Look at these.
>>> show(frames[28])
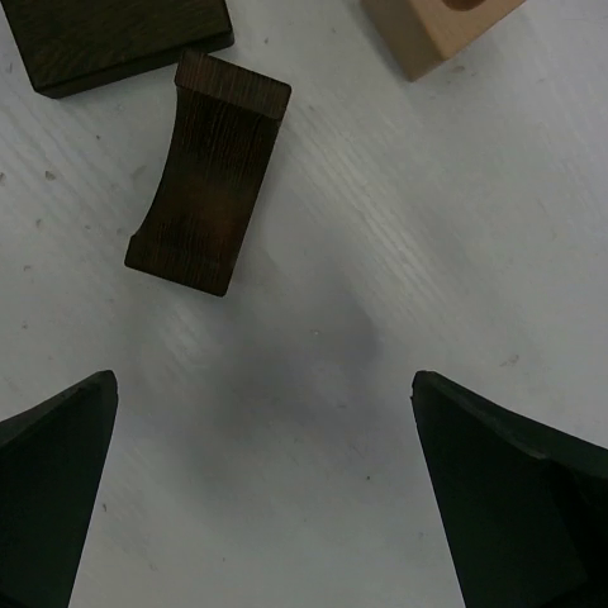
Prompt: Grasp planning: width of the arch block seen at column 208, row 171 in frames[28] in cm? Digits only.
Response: 2.8

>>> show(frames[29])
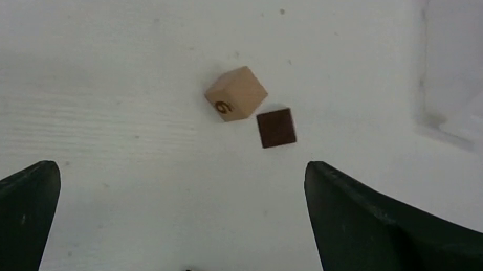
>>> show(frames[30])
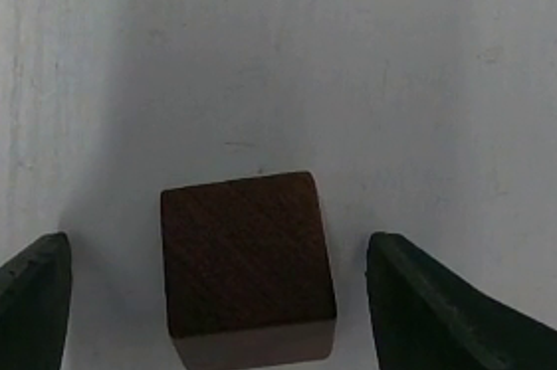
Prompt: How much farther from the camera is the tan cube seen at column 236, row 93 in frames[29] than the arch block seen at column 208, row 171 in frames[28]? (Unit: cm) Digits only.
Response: 16.5

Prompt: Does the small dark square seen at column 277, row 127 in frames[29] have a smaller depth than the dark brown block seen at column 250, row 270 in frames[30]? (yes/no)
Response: No.

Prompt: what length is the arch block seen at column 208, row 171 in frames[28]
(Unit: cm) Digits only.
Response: 6.2

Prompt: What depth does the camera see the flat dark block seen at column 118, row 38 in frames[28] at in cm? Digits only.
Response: 13.8

